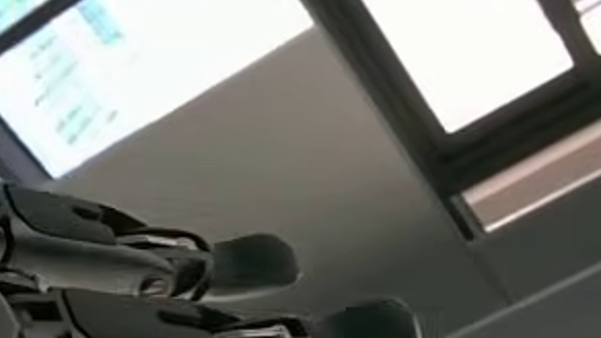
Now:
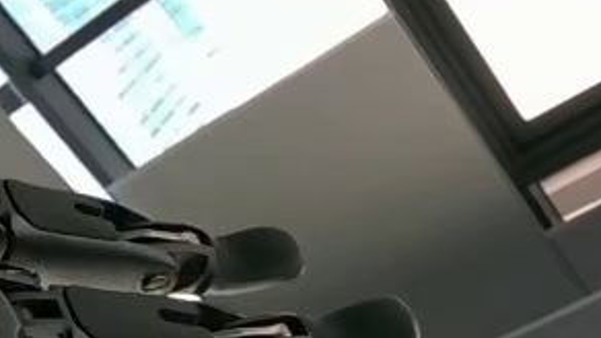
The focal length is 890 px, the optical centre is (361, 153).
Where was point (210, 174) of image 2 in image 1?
[131, 184]
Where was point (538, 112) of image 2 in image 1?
[460, 124]
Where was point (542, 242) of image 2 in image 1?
[464, 252]
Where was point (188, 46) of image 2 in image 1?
[106, 53]
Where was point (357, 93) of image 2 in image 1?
[280, 103]
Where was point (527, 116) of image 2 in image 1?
[450, 128]
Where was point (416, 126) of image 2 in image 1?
[340, 137]
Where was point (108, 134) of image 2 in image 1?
[22, 144]
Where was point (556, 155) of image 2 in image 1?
[478, 167]
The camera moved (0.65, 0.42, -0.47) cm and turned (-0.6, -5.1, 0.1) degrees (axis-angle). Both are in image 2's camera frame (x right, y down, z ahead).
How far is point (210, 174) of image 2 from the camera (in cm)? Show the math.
Same point in image 1: (131, 184)
Lens distortion: small
With the camera's turn undone = (131, 184) rotated by (0.6, 5.1, -0.1) degrees = (214, 174)
Shift in x = 214 - 210 = 4 px, too small to triangulate
Depth by eye ~ 292.9 cm
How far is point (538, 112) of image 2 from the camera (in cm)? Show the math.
Same point in image 1: (460, 124)
Lens distortion: small
With the camera's turn undone = (460, 124) rotated by (0.6, 5.1, -0.1) degrees = (541, 114)
Shift in x = 541 - 538 = 3 px, too small to triangulate
Depth by eye ~ 272.5 cm
